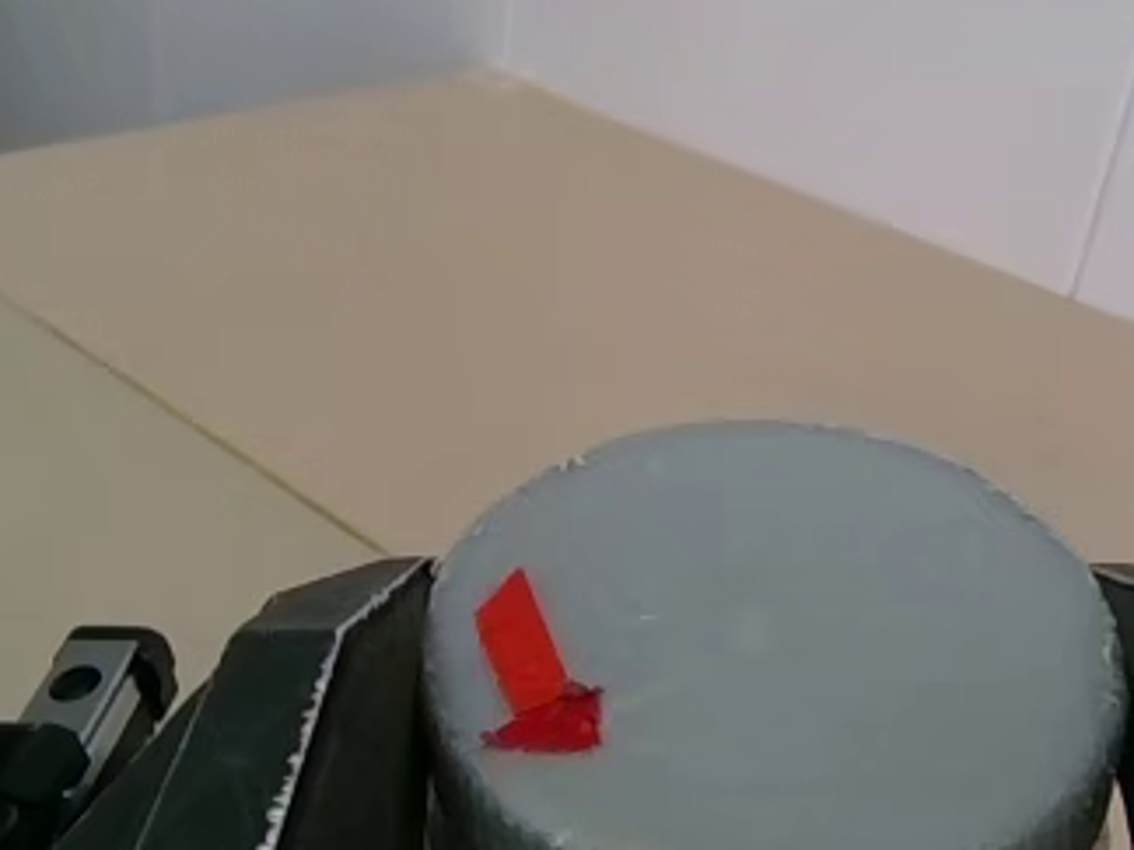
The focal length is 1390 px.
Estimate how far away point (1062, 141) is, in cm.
68.0
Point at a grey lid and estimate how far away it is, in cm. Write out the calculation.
Pixel: (852, 655)
Endpoints: (432, 708), (1118, 708)
Apparent span = 1118 - 432 = 686 px
True span ≈ 4.2 cm
Distance = focal length · true span / apparent span = 1390 · 4.2 / 686 = 8.5 cm
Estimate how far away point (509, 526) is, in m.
0.098
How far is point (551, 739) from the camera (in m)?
0.081
